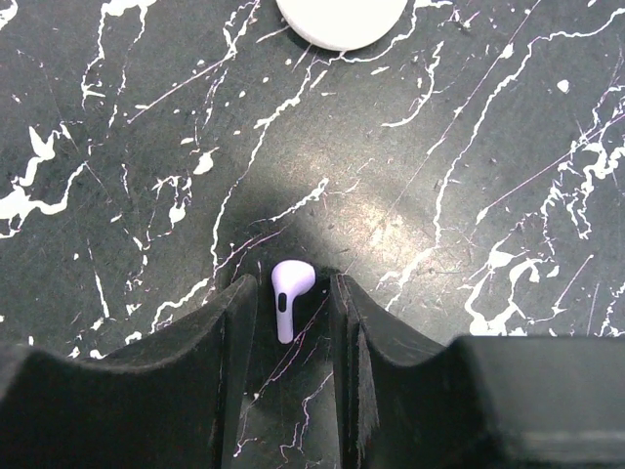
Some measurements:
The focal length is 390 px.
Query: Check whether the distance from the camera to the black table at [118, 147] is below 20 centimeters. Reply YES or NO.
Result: YES
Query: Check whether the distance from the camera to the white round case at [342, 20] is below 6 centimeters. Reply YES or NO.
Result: NO
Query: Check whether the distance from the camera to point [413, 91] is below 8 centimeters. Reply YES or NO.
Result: NO
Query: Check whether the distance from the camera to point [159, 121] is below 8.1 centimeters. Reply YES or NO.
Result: NO
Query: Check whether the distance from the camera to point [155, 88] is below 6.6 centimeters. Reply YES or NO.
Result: NO
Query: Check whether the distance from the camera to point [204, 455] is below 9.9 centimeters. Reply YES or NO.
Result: YES
